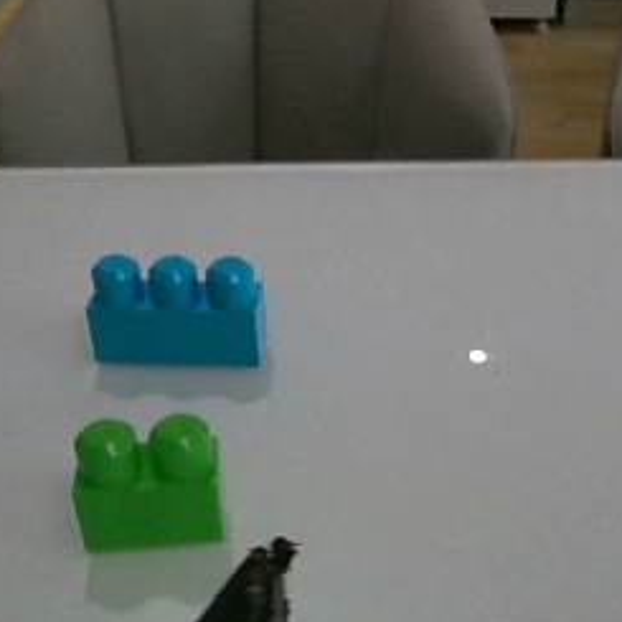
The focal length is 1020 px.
1. What would you say the width of the green brick seen at 153,493 is? (Unit: cm) Digits only.
6.2
2. From this vantage point, how far off is the green brick seen at 153,493? (Unit: cm) Digits only.
43.9
